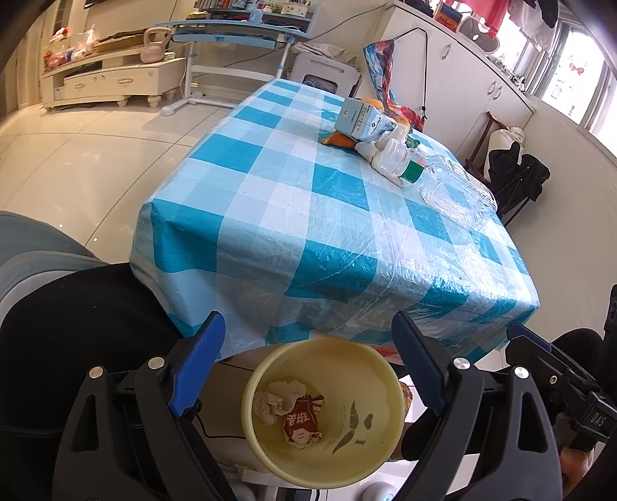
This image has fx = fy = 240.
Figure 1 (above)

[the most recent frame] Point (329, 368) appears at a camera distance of 37 cm.
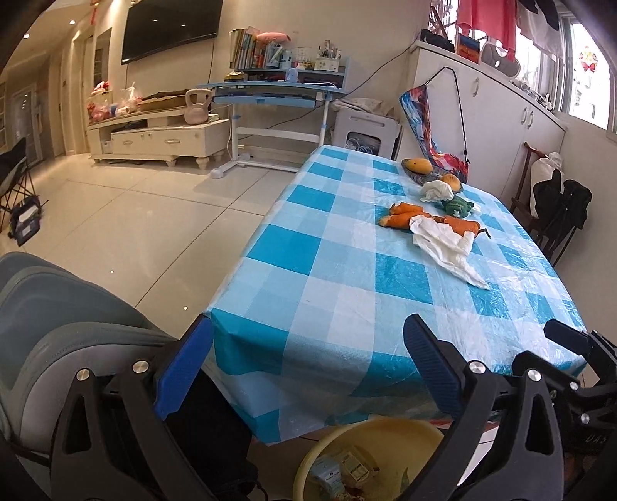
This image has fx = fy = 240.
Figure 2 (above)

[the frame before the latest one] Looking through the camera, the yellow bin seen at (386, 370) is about 29 cm away.
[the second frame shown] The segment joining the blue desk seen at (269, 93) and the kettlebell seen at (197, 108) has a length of 52 cm.
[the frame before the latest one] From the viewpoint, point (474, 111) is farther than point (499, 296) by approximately 83 cm.
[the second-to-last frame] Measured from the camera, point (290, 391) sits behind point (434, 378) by 34 cm.
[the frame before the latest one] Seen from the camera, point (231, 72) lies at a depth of 107 cm.
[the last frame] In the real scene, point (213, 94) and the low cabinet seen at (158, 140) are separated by 60 cm, point to point.
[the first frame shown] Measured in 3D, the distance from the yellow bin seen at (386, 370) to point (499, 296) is 18 cm.
